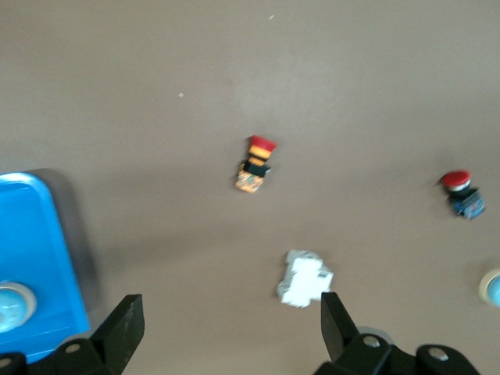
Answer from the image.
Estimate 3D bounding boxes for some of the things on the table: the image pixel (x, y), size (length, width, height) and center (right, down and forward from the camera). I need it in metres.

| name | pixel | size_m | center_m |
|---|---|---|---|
| small toy figure | [466, 201] | [0.083, 0.043, 0.031] | [0.348, 0.011, 0.496] |

